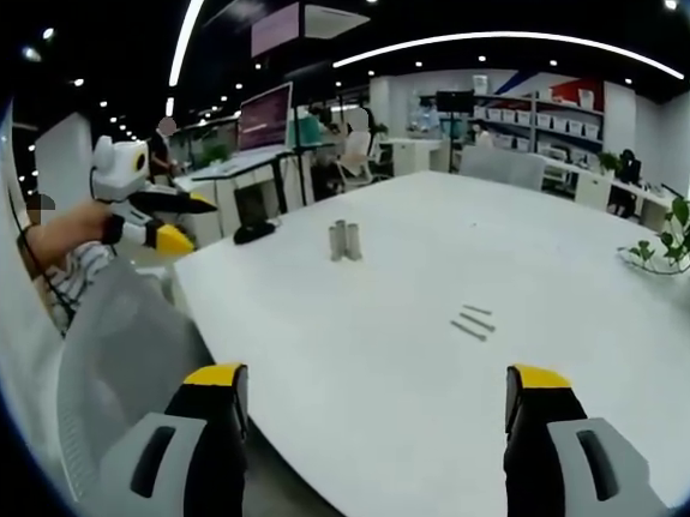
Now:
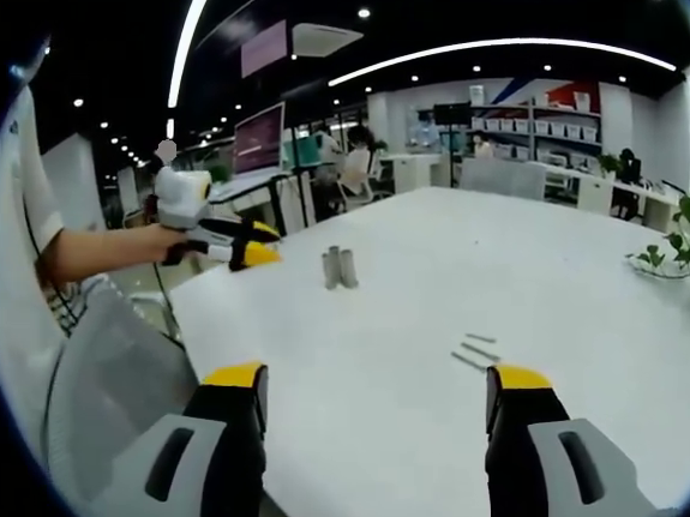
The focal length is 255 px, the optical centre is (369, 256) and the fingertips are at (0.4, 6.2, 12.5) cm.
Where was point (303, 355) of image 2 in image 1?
[307, 324]
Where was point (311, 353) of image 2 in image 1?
[317, 320]
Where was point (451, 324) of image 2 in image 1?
[451, 300]
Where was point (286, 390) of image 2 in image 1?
[291, 360]
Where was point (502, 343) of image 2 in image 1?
[497, 317]
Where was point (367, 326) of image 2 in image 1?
[372, 297]
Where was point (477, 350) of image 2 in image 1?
[474, 320]
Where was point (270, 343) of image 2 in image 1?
[277, 312]
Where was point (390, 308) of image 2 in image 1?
[393, 281]
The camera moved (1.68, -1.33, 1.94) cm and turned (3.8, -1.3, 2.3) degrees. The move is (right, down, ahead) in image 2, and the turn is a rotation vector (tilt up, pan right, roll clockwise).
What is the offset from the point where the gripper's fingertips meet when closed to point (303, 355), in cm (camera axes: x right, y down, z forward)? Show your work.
Match in image 1: (307, 324)
Lens distortion: too large to triangulate
Depth by eye: about 29.4 cm
Right of the camera: about -8.3 cm
Down from the camera: about 12.3 cm
From the fingertips = (right, down, depth) - fingertips = (-8.3, 12.3, 29.4) - (0.4, 6.2, 12.5) = (-8.7, 6.1, 16.9) cm
Is that point where the fingertips would close? no
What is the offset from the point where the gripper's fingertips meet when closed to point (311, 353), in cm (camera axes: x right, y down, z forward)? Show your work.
Match in image 1: (317, 320)
Lens distortion: too large to triangulate
Depth by eye: about 29.7 cm
Right of the camera: about -7.2 cm
Down from the camera: about 12.0 cm
From the fingertips = (right, down, depth) - fingertips = (-7.2, 12.0, 29.7) - (0.4, 6.2, 12.5) = (-7.6, 5.8, 17.2) cm
Is that point where the fingertips would close? no
